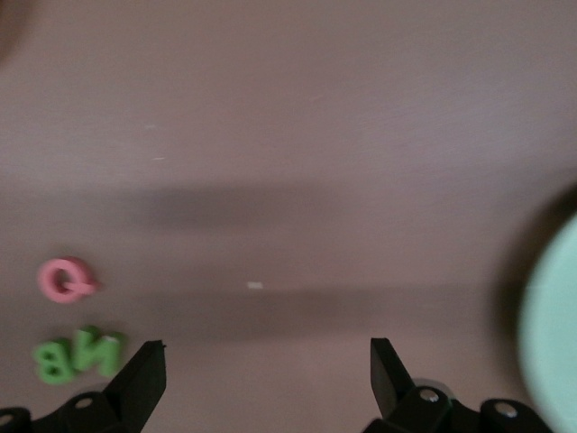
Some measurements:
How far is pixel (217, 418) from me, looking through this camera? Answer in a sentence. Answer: The scene depth at pixel (217, 418) is 0.256 metres.
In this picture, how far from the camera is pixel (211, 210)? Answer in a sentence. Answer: The distance from the camera to pixel (211, 210) comes out to 0.237 metres.
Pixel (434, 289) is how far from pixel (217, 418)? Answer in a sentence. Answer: As the crow flies, pixel (217, 418) to pixel (434, 289) is 0.182 metres.
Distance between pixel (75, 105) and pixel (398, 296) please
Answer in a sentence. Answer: Measured point to point, pixel (75, 105) and pixel (398, 296) are 0.255 metres apart.
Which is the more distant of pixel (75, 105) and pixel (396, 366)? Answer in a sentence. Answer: Looking at pixel (75, 105) and pixel (396, 366), the one further back is pixel (75, 105).
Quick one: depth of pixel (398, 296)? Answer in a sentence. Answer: The range from the camera to pixel (398, 296) is 0.234 metres.
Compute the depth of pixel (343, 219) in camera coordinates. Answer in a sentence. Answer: From the lens, pixel (343, 219) is about 0.231 metres away.
